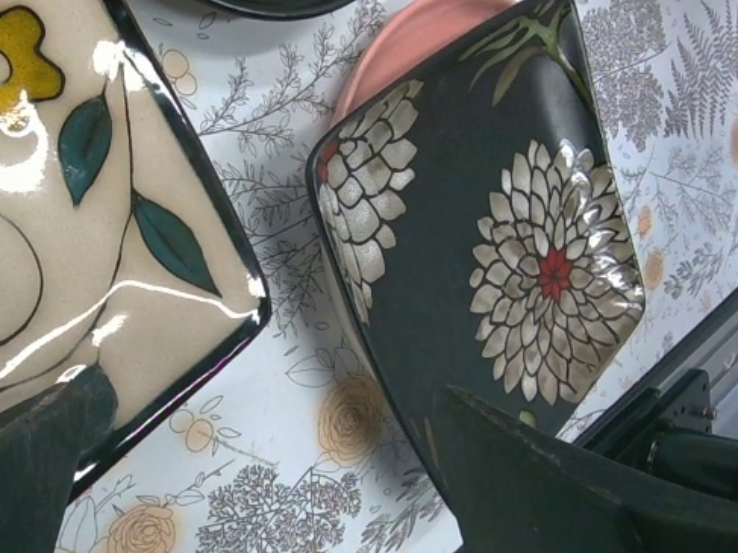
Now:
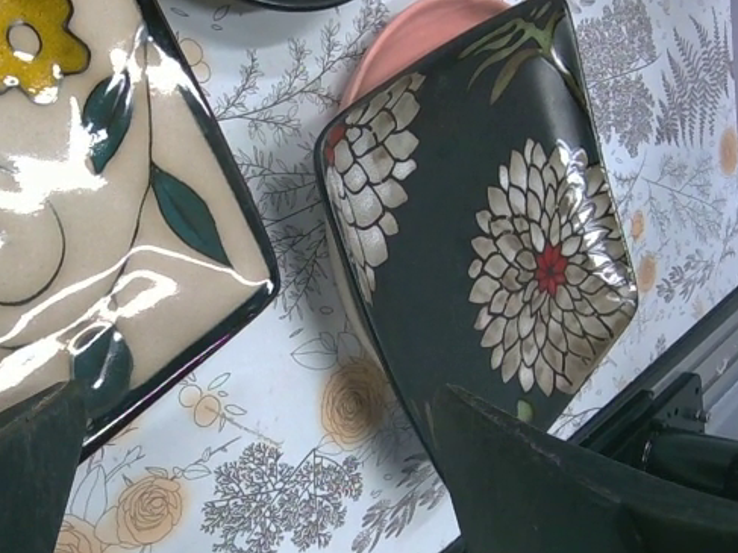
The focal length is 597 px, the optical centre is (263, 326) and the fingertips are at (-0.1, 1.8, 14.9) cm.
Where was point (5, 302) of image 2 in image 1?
out of view
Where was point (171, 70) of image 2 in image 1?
[152, 91]
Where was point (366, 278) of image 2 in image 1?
[362, 296]
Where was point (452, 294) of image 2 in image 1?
[452, 305]
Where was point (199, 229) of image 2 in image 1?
[185, 257]
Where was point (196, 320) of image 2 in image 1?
[183, 353]
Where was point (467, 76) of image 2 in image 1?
[468, 79]
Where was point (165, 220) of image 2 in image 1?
[149, 249]
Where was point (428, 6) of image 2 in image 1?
[427, 4]
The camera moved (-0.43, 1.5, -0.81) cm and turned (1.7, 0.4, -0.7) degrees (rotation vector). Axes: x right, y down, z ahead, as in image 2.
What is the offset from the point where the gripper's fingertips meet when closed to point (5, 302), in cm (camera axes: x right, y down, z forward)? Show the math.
Same point in image 1: out of view, so can't triangulate
Depth by eye ~ 16.0 cm
Right of the camera = (x - centre x) * depth / focal length = (5 - 263) * 16.0 / 597 = -6.9 cm
Down from the camera = (y - centre y) * depth / focal length = (302 - 326) * 16.0 / 597 = -0.6 cm
Offset = (right, down, depth) - fingertips = (-6.9, -0.6, 16.0) - (-0.1, 1.8, 14.9) = (-6.8, -2.4, 1.1) cm
If I closed now, would that point be between the fingertips? no
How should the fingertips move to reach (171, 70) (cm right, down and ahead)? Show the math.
Same point in image 1: (152, 91)
Lens distortion: small
With the camera's turn undone = (152, 91) rotated by (-1.7, -0.4, 0.7) degrees = (152, 110)
Parallax in y = 110 - 70 = 40 px
Pixels from centre = 110 - 326 = -216 px
Depth = (focal length * move down - pixels from centre * move ahead) / parallax = (597 * 1.5 - (-216) * (-0.81)) / 40 = (895.5 - 174.96) / 40 = 720.54 / 40 = 18.0 cm
Right of the camera = (x - centre x) * depth / focal length = (171 - 263) * 18.0 / 597 = -2.8 cm
Down from the camera = (y - centre y) * depth / focal length = (70 - 326) * 18.0 / 597 = -7.7 cm
Offset = (right, down, depth) - fingertips = (-2.8, -7.7, 18.0) - (-0.1, 1.8, 14.9) = (-2.7, -9.5, 3.1) cm
If I closed now, would that point be between the fingertips? no
